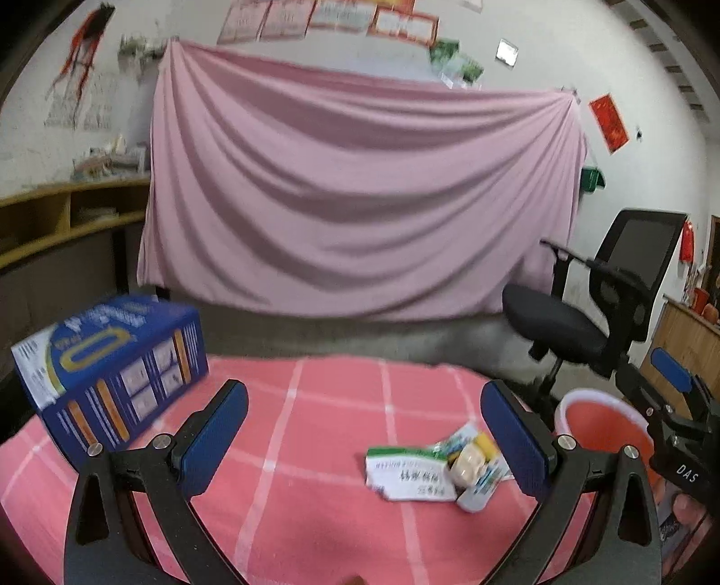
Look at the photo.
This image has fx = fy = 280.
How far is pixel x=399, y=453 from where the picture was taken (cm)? approx. 19 centimetres
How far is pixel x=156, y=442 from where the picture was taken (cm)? approx. 6 centimetres
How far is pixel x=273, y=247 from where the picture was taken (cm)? approx. 93 centimetres
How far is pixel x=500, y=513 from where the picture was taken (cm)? approx. 15 centimetres
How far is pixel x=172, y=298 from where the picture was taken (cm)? approx. 103 centimetres
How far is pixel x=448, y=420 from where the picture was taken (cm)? approx. 27 centimetres
